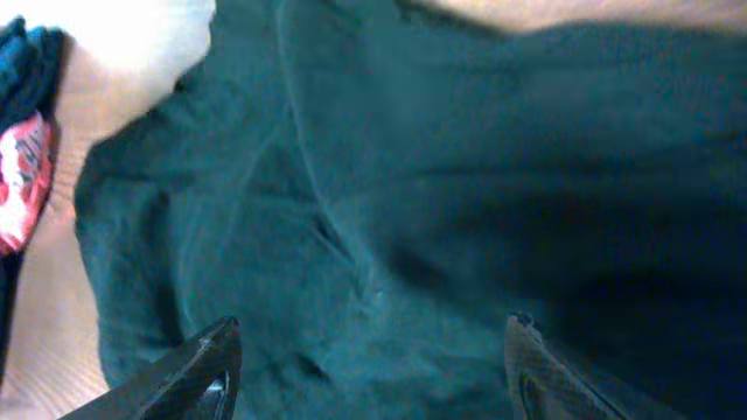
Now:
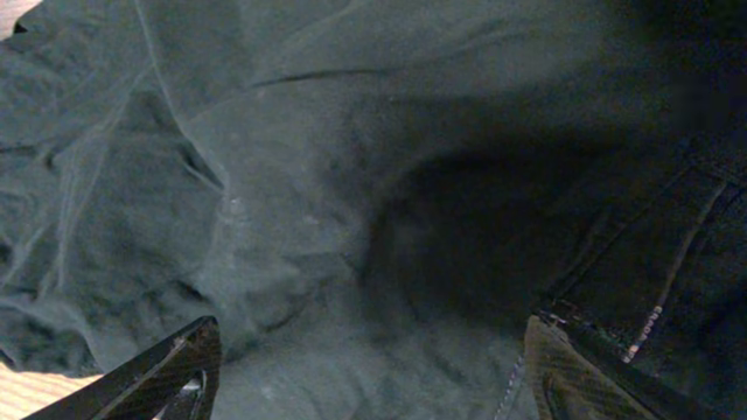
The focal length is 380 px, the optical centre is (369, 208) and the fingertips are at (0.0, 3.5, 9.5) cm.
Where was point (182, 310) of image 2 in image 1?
[302, 387]
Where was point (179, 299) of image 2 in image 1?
[300, 374]
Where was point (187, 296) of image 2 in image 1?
[308, 373]
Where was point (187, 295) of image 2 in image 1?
[308, 371]
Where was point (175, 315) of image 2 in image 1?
[295, 391]
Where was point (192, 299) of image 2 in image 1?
[312, 376]
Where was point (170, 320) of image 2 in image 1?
[290, 395]
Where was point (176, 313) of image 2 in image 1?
[296, 389]
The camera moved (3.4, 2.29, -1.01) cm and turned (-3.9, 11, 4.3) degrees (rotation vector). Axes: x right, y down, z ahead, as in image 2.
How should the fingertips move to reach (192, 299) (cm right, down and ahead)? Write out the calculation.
Match in image 1: (312, 376)
Lens distortion: small
Without the rotation = (312, 376) rotated by (3.9, -11, -4.3) degrees = (249, 359)
Shift in y = 359 - 299 = 60 px
Pixels from centre = 359 - 208 = 151 px
Depth = (focal length · move down - pixels from centre · move ahead) / shift = (380 · 2.29 - 151 · (-1.01)) / 60 = (870.2 - (-152.51)) / 60 = 1022.71 / 60 = 17.0 cm
Right of the camera = (x - centre x) · depth / focal length = (192 - 369) · 17.0 / 380 = -7.9 cm
Down from the camera = (y - centre y) · depth / focal length = (299 - 208) · 17.0 / 380 = 4.1 cm
From the fingertips = (right, down, depth) - fingertips = (-7.9, 4.1, 17.0) - (0.0, 3.5, 9.5) = (-7.9, 0.6, 7.5) cm
If I closed now, would that point be between the fingertips? no
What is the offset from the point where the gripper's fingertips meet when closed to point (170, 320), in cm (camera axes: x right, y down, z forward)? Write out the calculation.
Match in image 1: (290, 395)
Lens distortion: small
Without the rotation = (290, 395) rotated by (3.9, -11, -4.3) degrees = (228, 381)
Shift in y = 381 - 320 = 61 px
Pixels from centre = 381 - 208 = 173 px
Depth = (focal length · move down - pixels from centre · move ahead) / shift = (380 · 2.29 - 173 · (-1.01)) / 61 = (870.2 - (-174.73)) / 61 = 1044.93 / 61 = 17.1 cm
Right of the camera = (x - centre x) · depth / focal length = (170 - 369) · 17.1 / 380 = -9.0 cm
Down from the camera = (y - centre y) · depth / focal length = (320 - 208) · 17.1 / 380 = 5.0 cm
From the fingertips = (right, down, depth) - fingertips = (-9.0, 5.0, 17.1) - (0.0, 3.5, 9.5) = (-9.0, 1.5, 7.6) cm
If I closed now, would that point be between the fingertips? no
